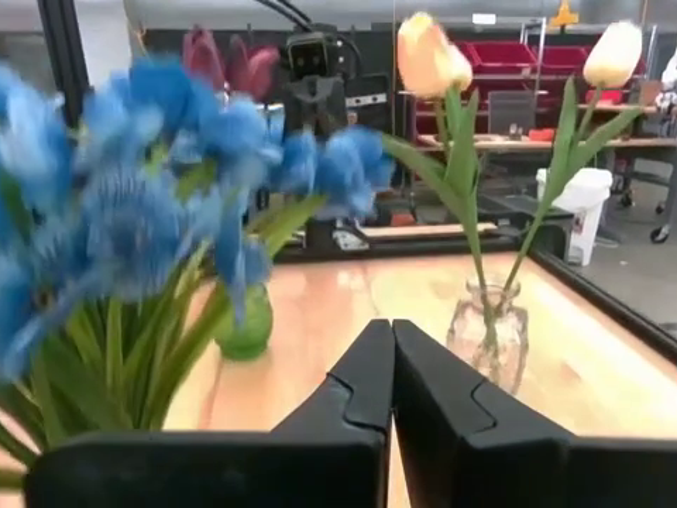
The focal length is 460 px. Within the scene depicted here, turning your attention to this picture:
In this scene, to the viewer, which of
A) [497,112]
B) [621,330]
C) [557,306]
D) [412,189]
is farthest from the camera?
[412,189]

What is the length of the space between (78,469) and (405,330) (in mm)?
69

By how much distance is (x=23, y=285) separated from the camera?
10.0 centimetres

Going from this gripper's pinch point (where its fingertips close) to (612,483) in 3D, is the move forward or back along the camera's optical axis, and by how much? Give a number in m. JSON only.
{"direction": "back", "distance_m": 0.074}

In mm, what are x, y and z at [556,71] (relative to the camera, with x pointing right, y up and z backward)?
(2051, 1718, -4207)

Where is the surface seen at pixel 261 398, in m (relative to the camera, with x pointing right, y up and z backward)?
(-0.075, -0.142, -0.449)

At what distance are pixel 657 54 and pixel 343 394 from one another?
5979mm

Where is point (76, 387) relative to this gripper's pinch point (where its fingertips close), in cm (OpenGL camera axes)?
(-8.6, -1.8, -1.8)

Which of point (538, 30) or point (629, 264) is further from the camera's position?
point (538, 30)

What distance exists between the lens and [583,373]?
0.470 metres

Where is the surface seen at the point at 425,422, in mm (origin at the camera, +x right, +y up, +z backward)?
(14, -28, -74)

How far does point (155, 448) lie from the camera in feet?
0.113

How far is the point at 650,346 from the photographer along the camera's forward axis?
0.512 metres

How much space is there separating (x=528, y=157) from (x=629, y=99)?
1218 mm

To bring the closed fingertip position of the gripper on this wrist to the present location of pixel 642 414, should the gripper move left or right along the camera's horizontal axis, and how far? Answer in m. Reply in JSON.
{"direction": "right", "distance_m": 0.267}

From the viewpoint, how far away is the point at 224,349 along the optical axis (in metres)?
0.512

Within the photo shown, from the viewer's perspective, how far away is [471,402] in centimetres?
6.5

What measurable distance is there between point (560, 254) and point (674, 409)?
454mm

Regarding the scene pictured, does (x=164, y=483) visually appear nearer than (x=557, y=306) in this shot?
Yes

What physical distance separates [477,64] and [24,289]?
4.552 m

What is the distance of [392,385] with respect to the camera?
0.234ft

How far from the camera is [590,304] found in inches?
24.32

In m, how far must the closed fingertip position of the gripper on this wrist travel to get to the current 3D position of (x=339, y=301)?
0.544

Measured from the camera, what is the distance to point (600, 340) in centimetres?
52.8

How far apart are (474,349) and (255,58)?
0.306 meters

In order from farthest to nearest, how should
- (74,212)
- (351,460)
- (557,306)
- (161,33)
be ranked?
(161,33) > (557,306) > (74,212) > (351,460)

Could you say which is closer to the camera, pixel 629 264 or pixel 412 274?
pixel 412 274
